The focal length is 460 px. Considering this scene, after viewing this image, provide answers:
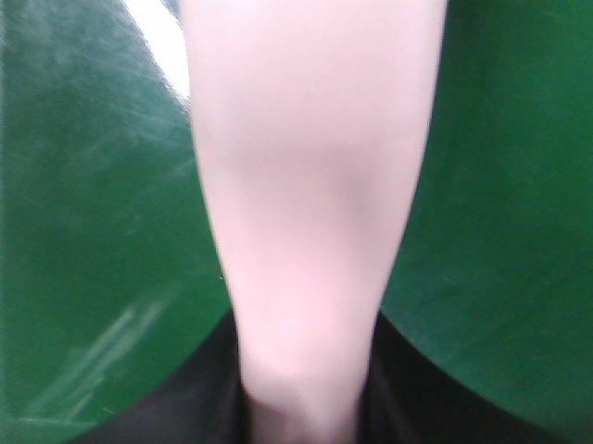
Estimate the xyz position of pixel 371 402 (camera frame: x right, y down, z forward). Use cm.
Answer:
(1.1, 3.0, 7.0)

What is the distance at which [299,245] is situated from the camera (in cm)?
8.1

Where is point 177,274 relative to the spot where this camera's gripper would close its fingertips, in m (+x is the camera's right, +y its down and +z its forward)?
(-0.054, 0.000, 0.083)

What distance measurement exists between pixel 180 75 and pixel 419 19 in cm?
10.8

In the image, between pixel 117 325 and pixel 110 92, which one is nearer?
pixel 110 92

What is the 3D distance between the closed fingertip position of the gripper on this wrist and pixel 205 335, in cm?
10.6

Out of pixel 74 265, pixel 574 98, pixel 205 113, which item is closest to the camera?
pixel 205 113

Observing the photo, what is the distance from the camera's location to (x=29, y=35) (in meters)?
0.178

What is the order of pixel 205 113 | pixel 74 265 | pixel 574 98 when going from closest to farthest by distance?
pixel 205 113 → pixel 574 98 → pixel 74 265

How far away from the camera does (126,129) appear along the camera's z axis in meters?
0.186

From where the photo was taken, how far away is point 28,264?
20.4 cm

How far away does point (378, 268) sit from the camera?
0.088 m

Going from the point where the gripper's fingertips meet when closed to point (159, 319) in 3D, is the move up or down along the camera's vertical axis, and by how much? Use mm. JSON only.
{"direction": "down", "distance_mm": 22}

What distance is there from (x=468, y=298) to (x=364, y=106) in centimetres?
15.2

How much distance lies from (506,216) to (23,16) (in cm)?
20.8

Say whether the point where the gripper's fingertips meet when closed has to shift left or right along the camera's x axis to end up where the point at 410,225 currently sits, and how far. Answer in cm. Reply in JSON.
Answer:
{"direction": "right", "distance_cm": 4.7}

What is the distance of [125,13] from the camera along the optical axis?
0.564ft

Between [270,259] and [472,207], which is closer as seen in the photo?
[270,259]

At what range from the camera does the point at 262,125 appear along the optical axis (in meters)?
0.075

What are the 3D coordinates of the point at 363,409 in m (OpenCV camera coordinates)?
(0.009, 0.029, 0.065)

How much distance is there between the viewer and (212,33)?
0.072m

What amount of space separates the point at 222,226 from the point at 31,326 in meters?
0.176

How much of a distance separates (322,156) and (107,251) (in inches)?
6.12

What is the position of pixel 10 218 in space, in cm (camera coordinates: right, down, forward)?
(-12.4, 0.5, 19.8)

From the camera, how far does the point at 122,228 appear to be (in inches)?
7.80

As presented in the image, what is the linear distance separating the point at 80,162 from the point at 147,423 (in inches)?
6.01
